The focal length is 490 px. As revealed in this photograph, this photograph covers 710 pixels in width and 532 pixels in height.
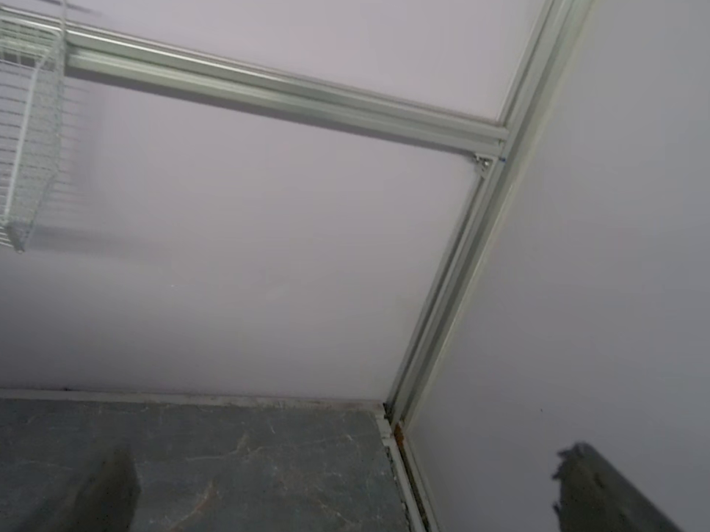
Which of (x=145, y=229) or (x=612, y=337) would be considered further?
(x=145, y=229)

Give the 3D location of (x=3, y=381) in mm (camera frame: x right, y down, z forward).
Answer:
(-389, 116, 554)

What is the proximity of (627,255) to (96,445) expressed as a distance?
55.6 cm

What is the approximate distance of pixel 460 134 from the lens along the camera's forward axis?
50.9cm

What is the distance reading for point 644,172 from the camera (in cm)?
40.4

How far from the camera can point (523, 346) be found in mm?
531

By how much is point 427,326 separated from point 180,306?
31.0 centimetres

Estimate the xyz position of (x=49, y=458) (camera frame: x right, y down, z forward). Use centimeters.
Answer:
(-31.4, 18.0, 52.5)

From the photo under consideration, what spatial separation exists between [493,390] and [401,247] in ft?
0.584

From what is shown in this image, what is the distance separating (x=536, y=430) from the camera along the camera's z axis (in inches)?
20.27

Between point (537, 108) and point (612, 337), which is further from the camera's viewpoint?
point (537, 108)

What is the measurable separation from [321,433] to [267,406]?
3.05 inches

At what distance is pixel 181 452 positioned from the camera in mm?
579

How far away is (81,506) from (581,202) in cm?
46.4

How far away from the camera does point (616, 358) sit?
431 mm

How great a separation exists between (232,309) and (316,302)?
10.0cm

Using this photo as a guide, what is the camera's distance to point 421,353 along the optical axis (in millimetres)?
684

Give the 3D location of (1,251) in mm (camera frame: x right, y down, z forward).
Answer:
(-355, -16, 486)

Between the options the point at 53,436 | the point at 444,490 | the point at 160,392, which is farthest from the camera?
the point at 444,490

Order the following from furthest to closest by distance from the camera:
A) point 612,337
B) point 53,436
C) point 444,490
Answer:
point 444,490
point 53,436
point 612,337

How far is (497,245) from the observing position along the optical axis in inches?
22.38

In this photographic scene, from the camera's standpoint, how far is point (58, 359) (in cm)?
55.9

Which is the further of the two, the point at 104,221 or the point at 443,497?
the point at 443,497
